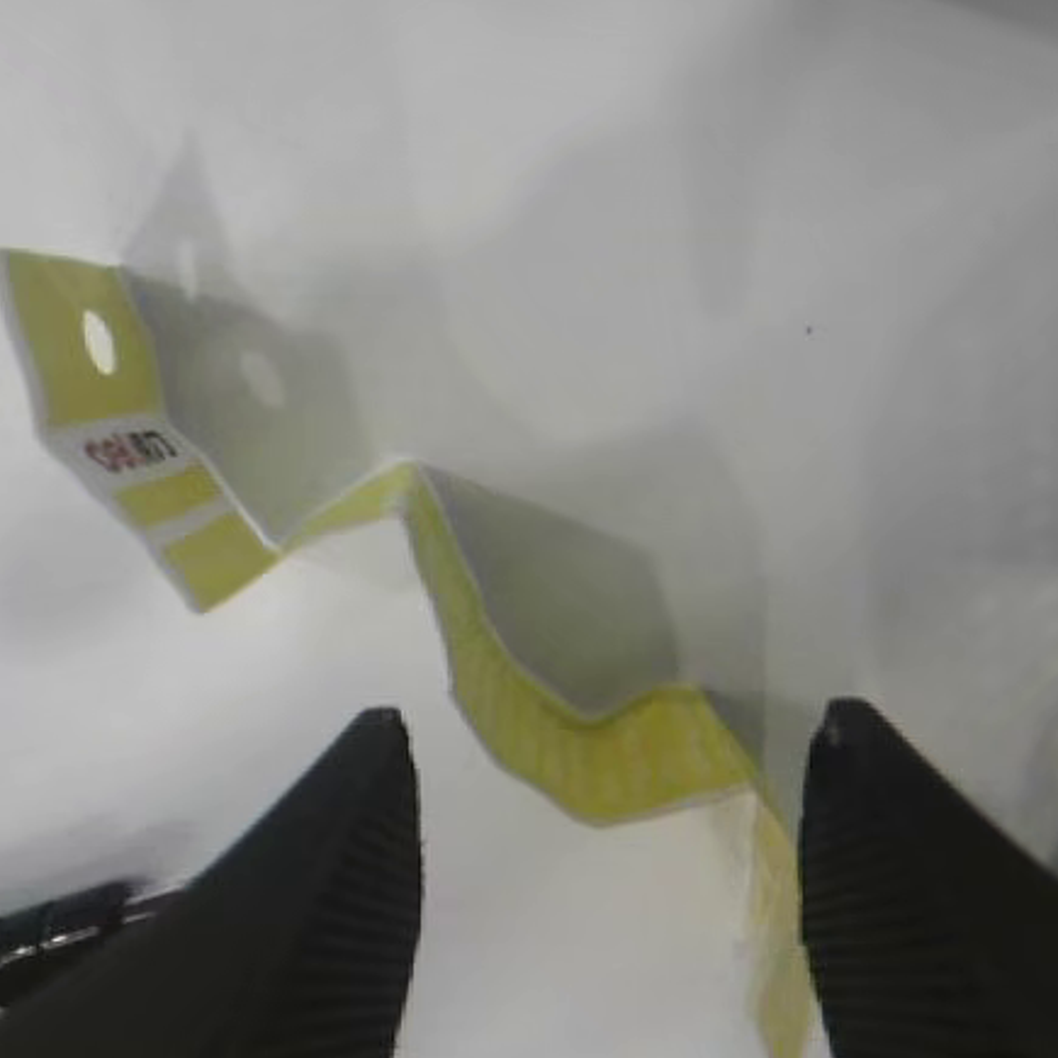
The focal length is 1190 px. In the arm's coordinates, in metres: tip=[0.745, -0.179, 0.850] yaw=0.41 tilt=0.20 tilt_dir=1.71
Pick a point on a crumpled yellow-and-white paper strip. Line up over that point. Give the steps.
Crumpled yellow-and-white paper strip: at (594, 764)
Going straight down, the gripper lands at: (579, 582)
Error right in the picture ≈ 0.000 m
Error up in the picture ≈ -0.017 m
Picture right, in the arm's axes = (cos(yaw), sin(yaw)) = (cos(0.41), sin(0.41)) = (0.917, 0.399)
Picture up, in the arm's axes = (-sin(yaw), cos(yaw)) = (-0.399, 0.917)
Move = error right × picture right + error up × picture up = 0.000 × (0.917, 0.399) + (-0.017) × (-0.399, 0.917) = (0.007, -0.016) m
New position = tip + move = (0.745, -0.179) + (0.007, -0.016) = (0.752, -0.195) m
Length of the move = √(0.007² + (-0.016)²) = 0.017 m
Lined up already (within 0.02 m)? 0.017 < 0.02, so yes
